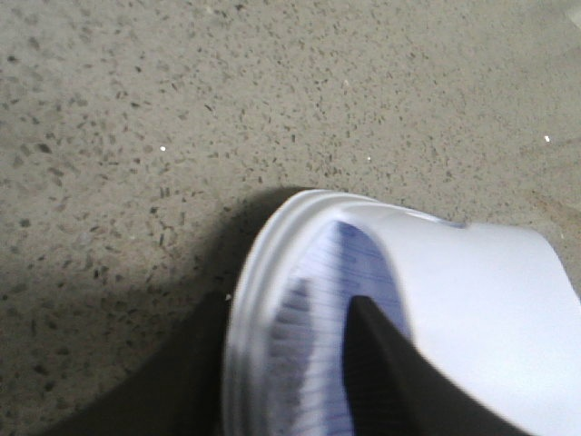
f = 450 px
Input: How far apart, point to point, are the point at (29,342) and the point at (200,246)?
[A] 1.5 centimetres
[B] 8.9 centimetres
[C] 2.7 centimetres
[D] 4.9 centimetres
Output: D
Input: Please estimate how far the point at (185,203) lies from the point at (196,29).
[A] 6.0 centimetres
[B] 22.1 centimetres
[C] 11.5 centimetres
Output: A
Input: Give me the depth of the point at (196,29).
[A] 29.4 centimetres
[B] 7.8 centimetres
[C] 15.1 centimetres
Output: C
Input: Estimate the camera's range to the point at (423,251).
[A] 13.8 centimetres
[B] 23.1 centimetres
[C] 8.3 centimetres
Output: A
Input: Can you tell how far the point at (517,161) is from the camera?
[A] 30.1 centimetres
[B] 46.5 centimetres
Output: A
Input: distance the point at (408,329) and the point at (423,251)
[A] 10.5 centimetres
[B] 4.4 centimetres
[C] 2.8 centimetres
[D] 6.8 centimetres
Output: C
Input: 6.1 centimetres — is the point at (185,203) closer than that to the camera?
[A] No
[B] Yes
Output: A
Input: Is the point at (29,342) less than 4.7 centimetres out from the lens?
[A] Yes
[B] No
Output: B
